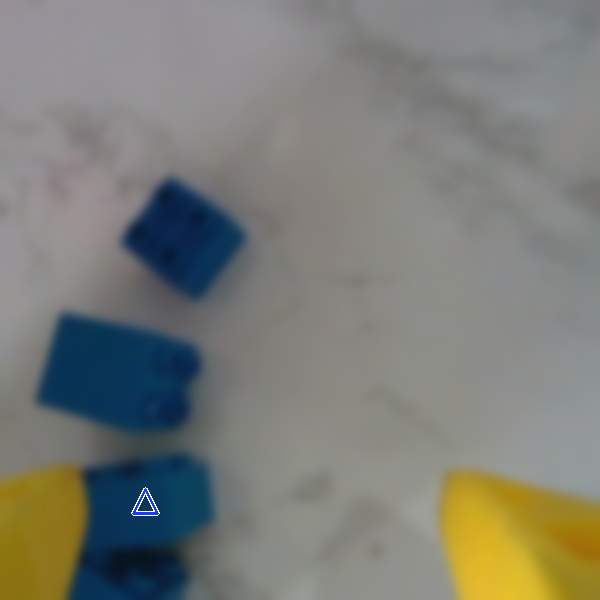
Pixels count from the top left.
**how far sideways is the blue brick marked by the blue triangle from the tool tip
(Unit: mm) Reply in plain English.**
The off-center distance of the blue brick marked by the blue triangle from the gripper centerline is 35 mm to the left.

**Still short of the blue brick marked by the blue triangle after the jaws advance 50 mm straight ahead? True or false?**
False.

